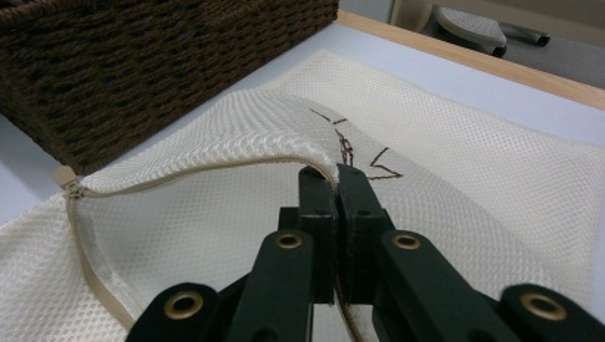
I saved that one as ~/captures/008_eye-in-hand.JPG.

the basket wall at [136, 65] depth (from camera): 23.6 cm
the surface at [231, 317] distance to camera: 6.2 cm
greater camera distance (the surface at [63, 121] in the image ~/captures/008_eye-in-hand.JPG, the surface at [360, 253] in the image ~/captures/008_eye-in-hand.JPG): The surface at [63, 121] in the image ~/captures/008_eye-in-hand.JPG
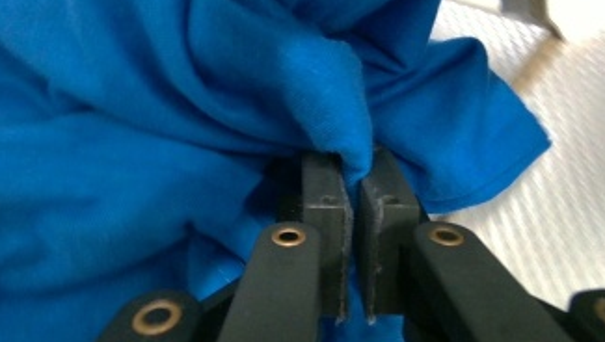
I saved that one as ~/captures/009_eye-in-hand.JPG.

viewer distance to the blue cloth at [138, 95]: 10.4 cm
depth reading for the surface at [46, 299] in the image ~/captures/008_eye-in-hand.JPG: 16.2 cm
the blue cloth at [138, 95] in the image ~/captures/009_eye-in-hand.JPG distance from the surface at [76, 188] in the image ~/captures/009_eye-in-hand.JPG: 2.7 cm
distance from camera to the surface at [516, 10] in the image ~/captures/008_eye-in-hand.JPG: 115.8 cm
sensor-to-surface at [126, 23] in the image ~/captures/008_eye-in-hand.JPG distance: 21.7 cm
